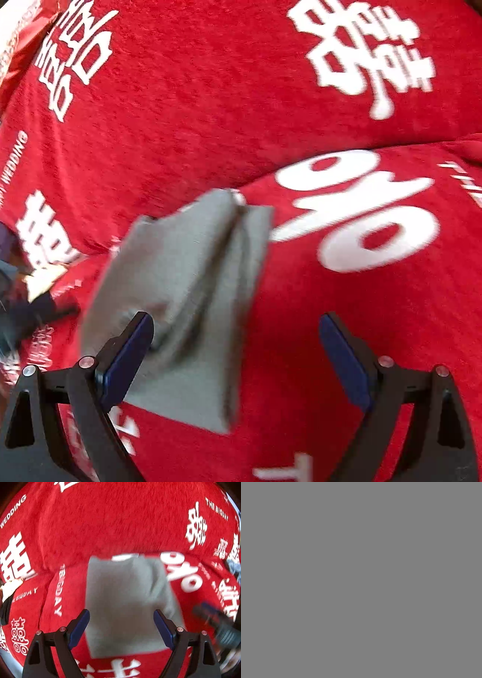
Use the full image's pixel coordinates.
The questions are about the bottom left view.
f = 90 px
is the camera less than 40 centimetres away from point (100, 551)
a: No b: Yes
b
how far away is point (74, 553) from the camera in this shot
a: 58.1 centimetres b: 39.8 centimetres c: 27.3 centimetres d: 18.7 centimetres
c
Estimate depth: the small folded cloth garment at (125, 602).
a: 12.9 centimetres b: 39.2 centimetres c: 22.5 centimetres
c
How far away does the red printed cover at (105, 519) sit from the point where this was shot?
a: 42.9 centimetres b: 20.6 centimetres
b
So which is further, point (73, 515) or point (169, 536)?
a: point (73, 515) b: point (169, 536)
b
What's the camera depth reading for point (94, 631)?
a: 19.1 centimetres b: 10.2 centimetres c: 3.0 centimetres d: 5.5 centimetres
a
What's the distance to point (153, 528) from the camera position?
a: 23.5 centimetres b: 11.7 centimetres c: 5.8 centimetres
a
